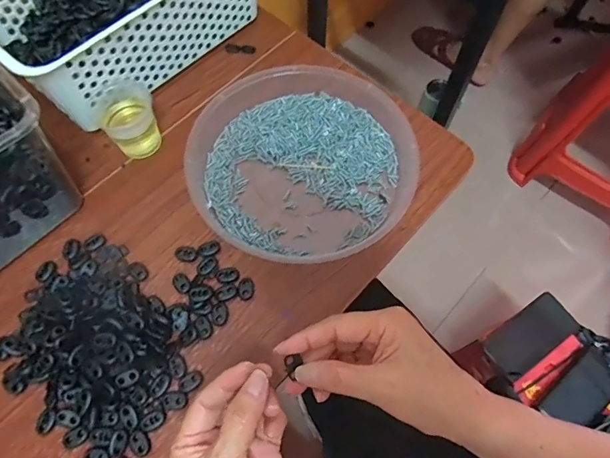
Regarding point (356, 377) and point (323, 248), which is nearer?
point (356, 377)

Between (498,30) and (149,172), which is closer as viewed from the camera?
(149,172)

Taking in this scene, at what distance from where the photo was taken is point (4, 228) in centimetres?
43.6

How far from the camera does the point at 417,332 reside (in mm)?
295

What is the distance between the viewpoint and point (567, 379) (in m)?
0.702

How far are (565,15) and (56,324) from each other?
154.0 cm

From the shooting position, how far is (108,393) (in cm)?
38.0

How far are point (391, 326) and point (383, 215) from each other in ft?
0.617

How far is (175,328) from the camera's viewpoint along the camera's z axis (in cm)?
40.7

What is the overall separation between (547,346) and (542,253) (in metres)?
0.333

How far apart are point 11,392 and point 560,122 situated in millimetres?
1098

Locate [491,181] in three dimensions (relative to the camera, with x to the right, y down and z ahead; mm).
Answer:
(473, -121, 1126)

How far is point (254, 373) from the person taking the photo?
289mm

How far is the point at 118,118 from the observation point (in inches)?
19.22

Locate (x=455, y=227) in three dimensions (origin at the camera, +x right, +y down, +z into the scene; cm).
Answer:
(37.5, -0.4, 111.1)

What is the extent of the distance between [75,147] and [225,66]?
20.1cm

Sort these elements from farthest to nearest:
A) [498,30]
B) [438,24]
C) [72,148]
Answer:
1. [438,24]
2. [498,30]
3. [72,148]

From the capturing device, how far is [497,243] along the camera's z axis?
3.572ft

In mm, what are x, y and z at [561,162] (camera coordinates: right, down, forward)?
(569, -149, 988)

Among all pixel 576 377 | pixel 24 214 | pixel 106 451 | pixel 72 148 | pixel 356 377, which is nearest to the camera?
pixel 356 377

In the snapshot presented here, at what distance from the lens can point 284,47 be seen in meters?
0.565

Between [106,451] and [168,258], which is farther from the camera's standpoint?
[168,258]

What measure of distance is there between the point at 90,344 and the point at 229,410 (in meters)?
0.183
